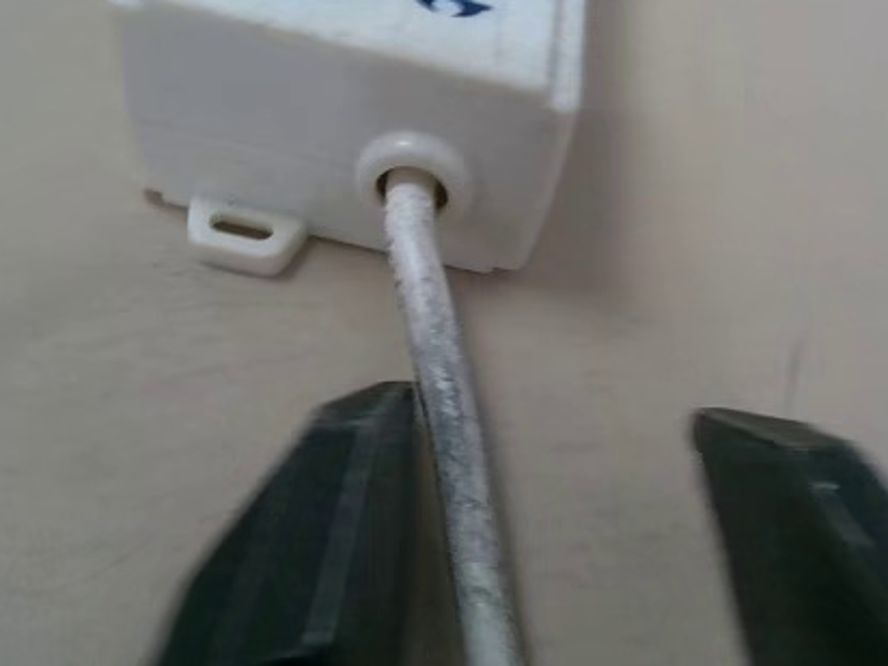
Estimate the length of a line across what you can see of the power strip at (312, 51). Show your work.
Real size ~ 6.0 cm
Edge pixels: (121, 51), (580, 51)
Size in the image = 580 - 121 = 459 px
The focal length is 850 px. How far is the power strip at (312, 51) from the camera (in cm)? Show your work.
Depth = focal length * real size / size in the image = 850 * 6.0 / 459 = 11.1 cm
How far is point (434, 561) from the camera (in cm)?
9.7
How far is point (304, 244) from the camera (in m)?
0.13
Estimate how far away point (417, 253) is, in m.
0.11
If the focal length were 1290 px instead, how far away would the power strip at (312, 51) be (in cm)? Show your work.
Depth = focal length * real size / size in the image = 1290 * 6.0 / 459 = 16.9 cm
